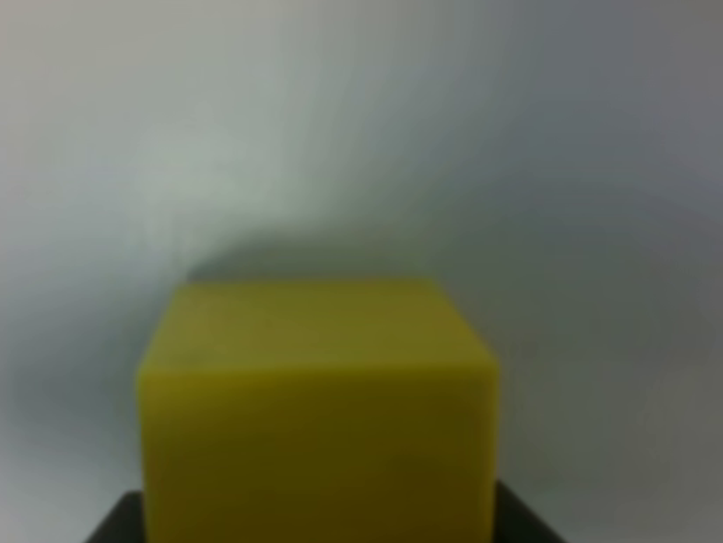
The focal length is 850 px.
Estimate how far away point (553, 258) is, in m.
0.141
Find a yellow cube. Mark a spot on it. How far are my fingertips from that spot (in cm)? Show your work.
Where the fingertips would meet: pixel (296, 525), depth ≈ 12.0 cm
Yellow cube: pixel (318, 454), depth ≈ 10.2 cm
Ahead = object depth − fingertip depth = 10.2 − 12.0 = -1.8 cm
Right of the fingertips ≈ 0.2 cm
Down from the fingertips ≈ -1.3 cm
Total distance = √(ahead² + right² + down²) = √((-1.8)² + 0.2² + (-1.3)²) = 2.2 cm
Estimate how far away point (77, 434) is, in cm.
15.5
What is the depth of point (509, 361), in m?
0.146
